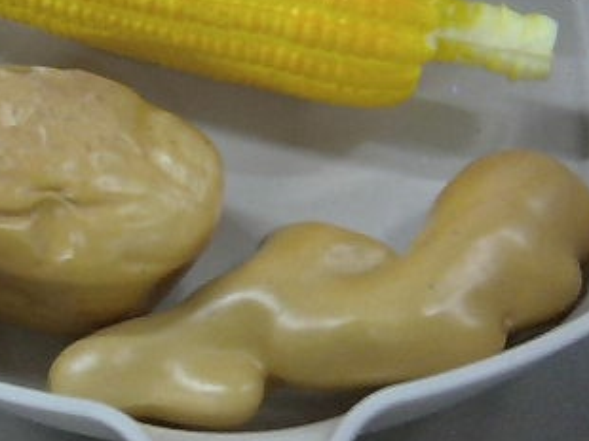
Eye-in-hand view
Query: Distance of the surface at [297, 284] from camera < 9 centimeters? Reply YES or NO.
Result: NO
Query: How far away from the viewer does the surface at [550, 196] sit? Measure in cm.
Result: 20.7
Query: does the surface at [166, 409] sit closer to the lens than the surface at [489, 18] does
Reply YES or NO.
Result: YES
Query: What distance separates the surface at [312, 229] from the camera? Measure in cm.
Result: 20.5
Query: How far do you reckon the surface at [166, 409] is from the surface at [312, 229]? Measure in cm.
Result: 5.3
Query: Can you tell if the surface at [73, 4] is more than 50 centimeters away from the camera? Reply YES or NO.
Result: NO
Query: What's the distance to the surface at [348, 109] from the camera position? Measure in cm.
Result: 25.9
